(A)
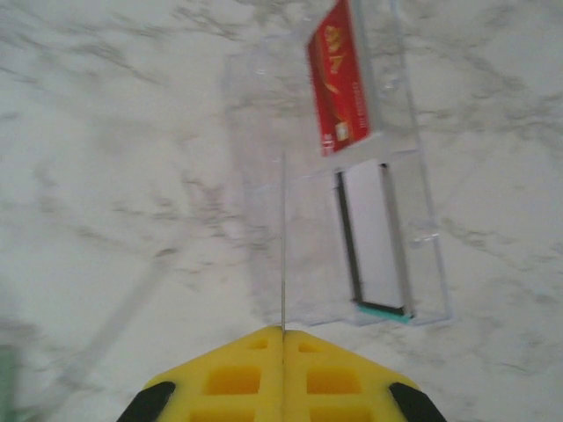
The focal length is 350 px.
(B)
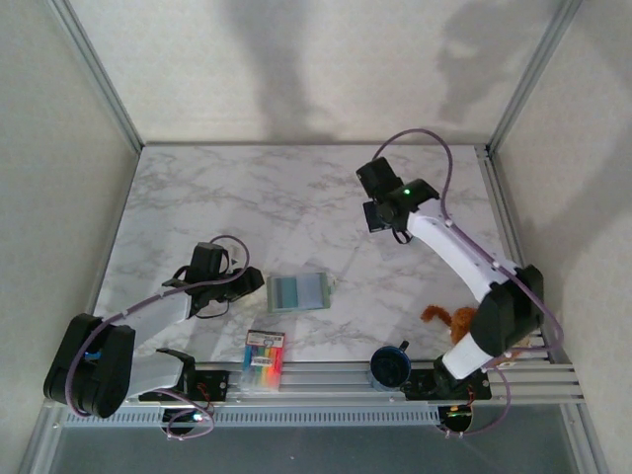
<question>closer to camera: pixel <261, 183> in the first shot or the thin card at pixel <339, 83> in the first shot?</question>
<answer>the thin card at pixel <339, 83> in the first shot</answer>
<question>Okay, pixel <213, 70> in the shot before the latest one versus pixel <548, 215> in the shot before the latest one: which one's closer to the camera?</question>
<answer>pixel <213, 70> in the shot before the latest one</answer>
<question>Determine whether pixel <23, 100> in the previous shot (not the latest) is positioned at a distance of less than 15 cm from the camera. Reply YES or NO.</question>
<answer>NO</answer>
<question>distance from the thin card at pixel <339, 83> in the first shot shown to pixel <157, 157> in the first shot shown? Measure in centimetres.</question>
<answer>14.7 cm</answer>
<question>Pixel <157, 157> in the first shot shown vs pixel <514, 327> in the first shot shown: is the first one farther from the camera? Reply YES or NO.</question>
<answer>NO</answer>
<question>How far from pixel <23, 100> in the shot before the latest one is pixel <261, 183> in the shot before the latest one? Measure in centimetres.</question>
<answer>18.5 cm</answer>
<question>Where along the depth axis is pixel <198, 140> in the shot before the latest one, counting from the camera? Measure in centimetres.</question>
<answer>27.4 cm</answer>
